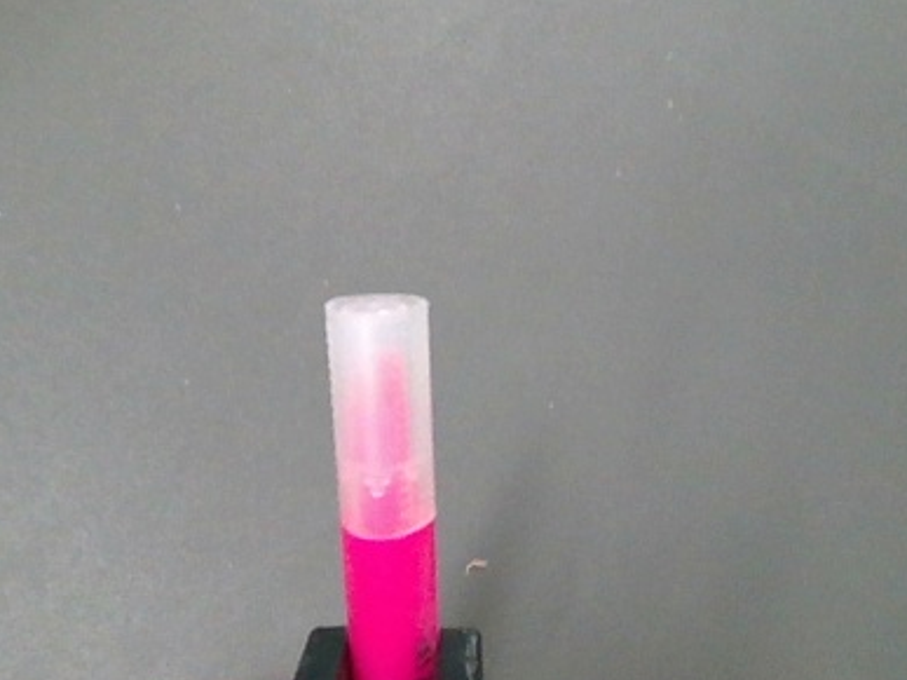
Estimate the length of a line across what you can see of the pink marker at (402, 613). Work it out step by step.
Real span: about 1.5 cm
Opposite edges: (346, 615), (438, 612)
Apparent span = sqrt((438 - 346)^2 + (615 - 612)^2) = 92 px
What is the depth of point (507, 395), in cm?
36.2
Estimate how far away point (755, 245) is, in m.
0.413
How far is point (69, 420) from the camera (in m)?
0.323
